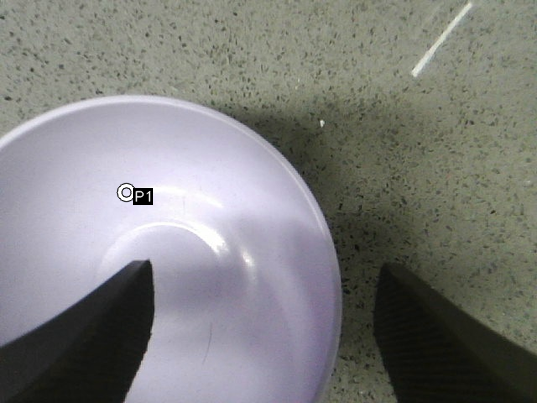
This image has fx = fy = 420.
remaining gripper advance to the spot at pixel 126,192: 6.5 cm.
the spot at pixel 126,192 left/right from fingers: Left: 6.1 cm.
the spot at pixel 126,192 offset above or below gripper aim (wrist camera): Up: 0.5 cm.
